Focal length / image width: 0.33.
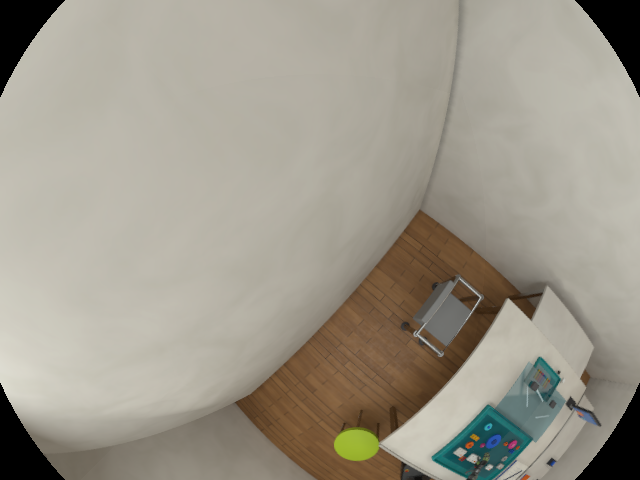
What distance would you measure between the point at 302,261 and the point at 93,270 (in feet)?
2.25

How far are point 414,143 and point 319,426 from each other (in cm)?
293.3

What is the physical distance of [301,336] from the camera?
180.8 centimetres

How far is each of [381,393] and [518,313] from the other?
161.9 centimetres

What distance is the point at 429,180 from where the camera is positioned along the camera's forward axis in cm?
179.3

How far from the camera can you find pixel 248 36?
0.19m

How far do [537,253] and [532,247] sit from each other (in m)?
0.09

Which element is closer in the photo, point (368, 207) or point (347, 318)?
point (368, 207)

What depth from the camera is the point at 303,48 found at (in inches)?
10.45

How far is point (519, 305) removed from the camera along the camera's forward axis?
64.55 inches

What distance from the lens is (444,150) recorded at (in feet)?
4.38

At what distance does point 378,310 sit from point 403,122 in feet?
6.34

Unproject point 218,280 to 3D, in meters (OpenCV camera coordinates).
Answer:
(-0.266, 0.106, 0.504)

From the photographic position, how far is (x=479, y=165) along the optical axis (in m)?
1.16

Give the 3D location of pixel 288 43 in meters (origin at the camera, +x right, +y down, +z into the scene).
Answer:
(-0.053, -0.329, 0.242)

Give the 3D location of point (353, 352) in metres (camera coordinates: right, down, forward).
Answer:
(0.369, 1.238, 2.079)

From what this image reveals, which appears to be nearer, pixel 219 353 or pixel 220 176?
pixel 220 176

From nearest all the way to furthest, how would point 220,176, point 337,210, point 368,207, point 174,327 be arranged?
point 220,176 → point 174,327 → point 337,210 → point 368,207

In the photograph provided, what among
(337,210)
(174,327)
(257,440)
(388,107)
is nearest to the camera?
(174,327)

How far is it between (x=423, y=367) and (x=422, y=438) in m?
0.88

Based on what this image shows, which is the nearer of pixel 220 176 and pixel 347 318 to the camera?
pixel 220 176

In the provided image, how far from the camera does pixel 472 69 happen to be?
2.086 feet

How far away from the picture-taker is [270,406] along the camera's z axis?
206.7 centimetres
